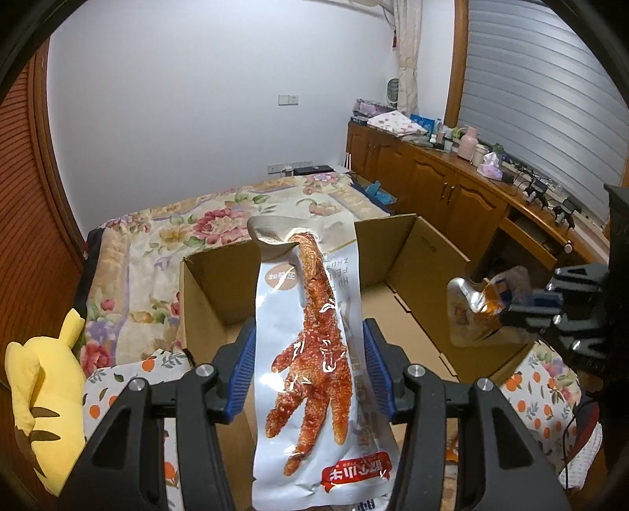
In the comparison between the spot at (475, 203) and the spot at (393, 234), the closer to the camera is the spot at (393, 234).
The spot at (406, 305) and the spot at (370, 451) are 0.288 m apart.
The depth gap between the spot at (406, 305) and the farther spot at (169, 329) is 0.212 m.
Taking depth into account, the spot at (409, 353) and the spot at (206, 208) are 1.064 m apart.
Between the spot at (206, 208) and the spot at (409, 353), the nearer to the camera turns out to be the spot at (409, 353).
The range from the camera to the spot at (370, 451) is 0.082 m.
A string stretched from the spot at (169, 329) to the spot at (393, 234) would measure 0.598 m.
